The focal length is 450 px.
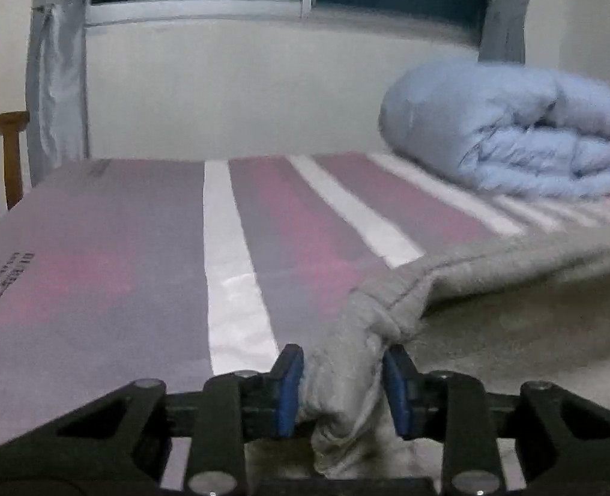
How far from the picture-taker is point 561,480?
0.054 m

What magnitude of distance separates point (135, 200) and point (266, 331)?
0.464m

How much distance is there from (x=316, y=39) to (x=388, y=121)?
607 millimetres

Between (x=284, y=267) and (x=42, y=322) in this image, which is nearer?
(x=42, y=322)

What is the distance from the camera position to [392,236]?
60.0 centimetres

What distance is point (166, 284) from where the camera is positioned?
45.8 cm

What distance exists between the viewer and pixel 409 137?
3.312 ft

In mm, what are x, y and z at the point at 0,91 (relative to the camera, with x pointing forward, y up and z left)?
(1226, 543, 1077)

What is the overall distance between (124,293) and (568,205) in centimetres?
81.3

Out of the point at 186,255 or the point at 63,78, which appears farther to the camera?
the point at 63,78

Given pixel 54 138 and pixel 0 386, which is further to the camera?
pixel 54 138

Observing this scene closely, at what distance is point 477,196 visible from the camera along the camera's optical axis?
796mm

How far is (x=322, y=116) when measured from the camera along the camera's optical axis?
5.297ft

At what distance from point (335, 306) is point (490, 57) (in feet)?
5.442

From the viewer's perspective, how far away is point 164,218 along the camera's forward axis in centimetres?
64.9

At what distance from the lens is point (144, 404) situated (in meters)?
0.089

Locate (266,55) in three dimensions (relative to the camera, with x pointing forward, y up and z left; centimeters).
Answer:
(149.0, 68.5, 14.8)

